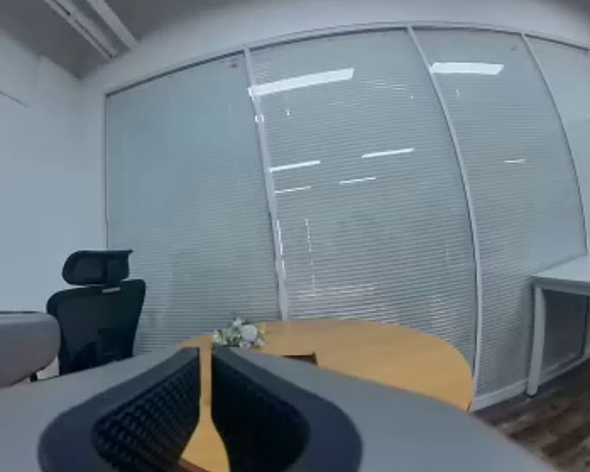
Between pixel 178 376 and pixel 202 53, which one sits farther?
pixel 202 53

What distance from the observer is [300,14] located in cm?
138.3

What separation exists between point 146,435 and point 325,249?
128.9cm

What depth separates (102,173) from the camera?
4.179 feet

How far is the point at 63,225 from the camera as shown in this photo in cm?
108.7

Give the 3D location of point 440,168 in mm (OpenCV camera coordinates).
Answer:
(796, -345, 1376)

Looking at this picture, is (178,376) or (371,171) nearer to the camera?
(178,376)

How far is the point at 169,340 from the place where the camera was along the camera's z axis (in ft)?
4.200

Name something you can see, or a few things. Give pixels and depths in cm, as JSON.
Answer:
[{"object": "black office chair", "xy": [95, 303], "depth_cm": 78.8}, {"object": "round table", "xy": [396, 352], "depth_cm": 78.3}]

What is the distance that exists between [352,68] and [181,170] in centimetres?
116.1

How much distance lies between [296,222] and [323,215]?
14.0 cm

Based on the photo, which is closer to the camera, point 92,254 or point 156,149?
point 92,254

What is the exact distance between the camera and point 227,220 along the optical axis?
1.330 metres

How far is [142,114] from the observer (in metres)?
1.329

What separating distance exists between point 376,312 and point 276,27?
5.699 ft

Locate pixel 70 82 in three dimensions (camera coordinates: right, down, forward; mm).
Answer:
(-1543, -1167, 1192)

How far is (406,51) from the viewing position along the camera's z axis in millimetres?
1404

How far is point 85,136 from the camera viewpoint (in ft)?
4.194
